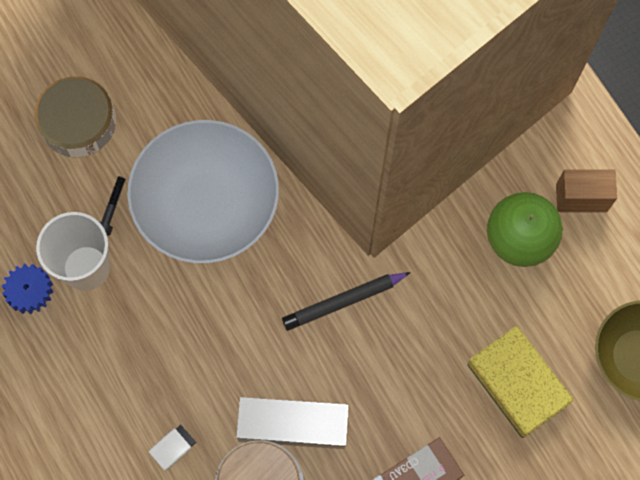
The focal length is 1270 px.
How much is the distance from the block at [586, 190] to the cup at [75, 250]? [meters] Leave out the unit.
0.55

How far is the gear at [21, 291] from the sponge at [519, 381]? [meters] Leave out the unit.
0.53

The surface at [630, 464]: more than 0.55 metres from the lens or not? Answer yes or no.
Yes

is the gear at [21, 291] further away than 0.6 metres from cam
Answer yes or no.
Yes

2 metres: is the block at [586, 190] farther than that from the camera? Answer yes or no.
No

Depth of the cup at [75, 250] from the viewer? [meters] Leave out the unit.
1.37

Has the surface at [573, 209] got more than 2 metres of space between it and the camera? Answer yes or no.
No

